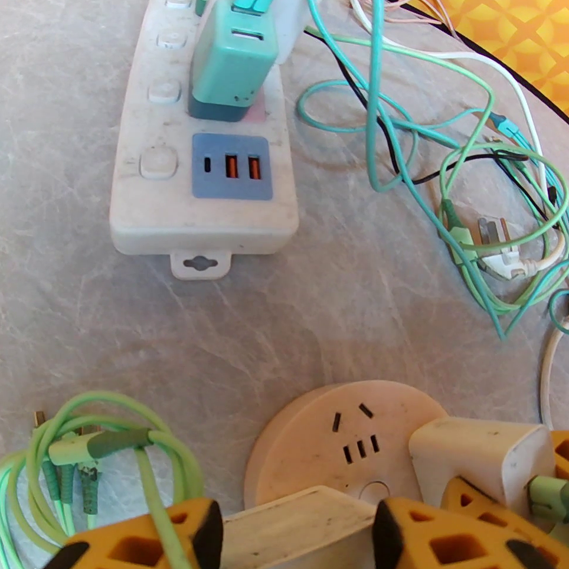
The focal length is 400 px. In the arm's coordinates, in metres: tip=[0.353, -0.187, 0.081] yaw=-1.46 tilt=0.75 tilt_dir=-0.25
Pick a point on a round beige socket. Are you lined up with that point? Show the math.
Round beige socket: at (326, 444)
Going straight down, the gripper lands at: (211, 454)
Offset right in the image: about 0.039 m
Offset up in the image: about 0.006 m
Image right, in the arm's axes = (cos(yaw), sin(yaw)) = (cos(-1.46), sin(-1.46)) = (0.111, -0.994)
Image up, in the arm's axes = (-sin(yaw), cos(yaw)) = (0.994, 0.111)
Move = offset right * image right + offset up * image up = 0.039 * (0.111, -0.994) + 0.006 * (0.994, 0.111) = (0.010, -0.038) m
Target = tip + move = (0.353, -0.187) + (0.010, -0.038) = (0.363, -0.225) m
Distance to move = sqrt(0.010^2 + (-0.038)^2) = 0.039 m
Lined up (within 0.02 m)? 0.039 >= 0.02, so no
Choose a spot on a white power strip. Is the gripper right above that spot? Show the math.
White power strip: at (203, 173)
Going straight down, the gripper lands at: (211, 454)
Offset right in the image: about -0.013 m
Offset up in the image: about 0.112 m
Image right, in the arm's axes = (cos(yaw), sin(yaw)) = (cos(-1.46), sin(-1.46)) = (0.111, -0.994)
Image up, in the arm's axes = (-sin(yaw), cos(yaw)) = (0.994, 0.111)
Move = offset right * image right + offset up * image up = -0.013 * (0.111, -0.994) + 0.112 * (0.994, 0.111) = (0.110, 0.025) m
Target = tip + move = (0.353, -0.187) + (0.110, 0.025) = (0.463, -0.162) m
Distance to move = sqrt(0.110^2 + 0.025^2) = 0.113 m
Lined up (within 0.02 m)? 0.113 >= 0.02, so no
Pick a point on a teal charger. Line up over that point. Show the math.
Teal charger: at (234, 66)
Going straight down, the gripper lands at: (211, 454)
Offset right in the image: about -0.012 m, ignoring height (the point only appears right of the landing spot because of the viewpoint)
Offset up in the image: about 0.139 m
Image right, in the arm's axes = (cos(yaw), sin(yaw)) = (cos(-1.46), sin(-1.46)) = (0.111, -0.994)
Image up, in the arm's axes = (-sin(yaw), cos(yaw)) = (0.994, 0.111)
Move = offset right * image right + offset up * image up = -0.012 * (0.111, -0.994) + 0.139 * (0.994, 0.111) = (0.137, 0.027) m
Target = tip + move = (0.353, -0.187) + (0.137, 0.027) = (0.490, -0.160) m
Distance to move = sqrt(0.137^2 + 0.027^2) = 0.140 m
Already lined up (within 0.02 m)? 0.140 >= 0.02, so no
